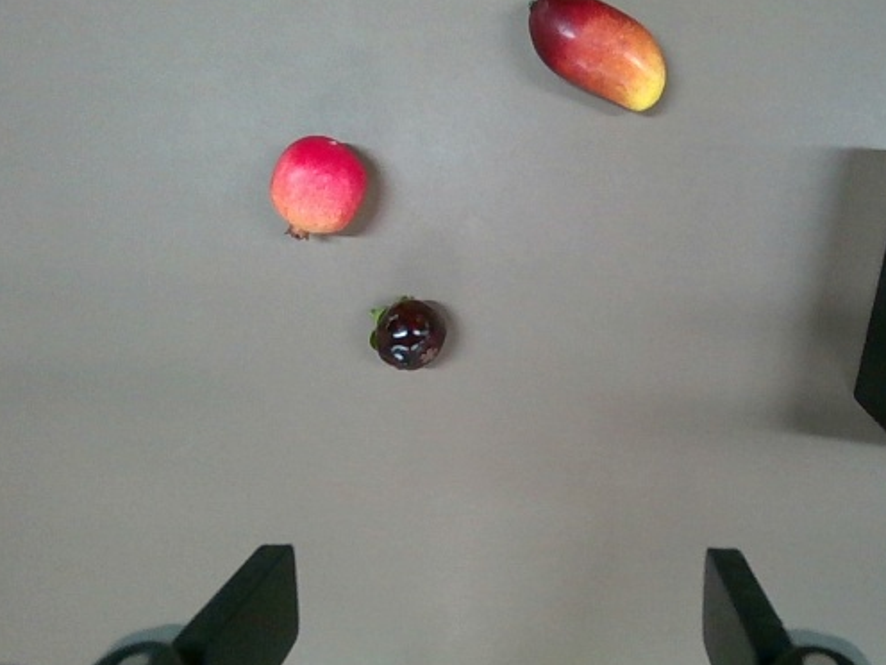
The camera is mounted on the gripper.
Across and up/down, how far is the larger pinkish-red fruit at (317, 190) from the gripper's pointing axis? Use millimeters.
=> left by 169 mm; up by 132 mm
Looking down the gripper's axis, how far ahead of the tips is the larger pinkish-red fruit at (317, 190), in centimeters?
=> roughly 39.3 cm
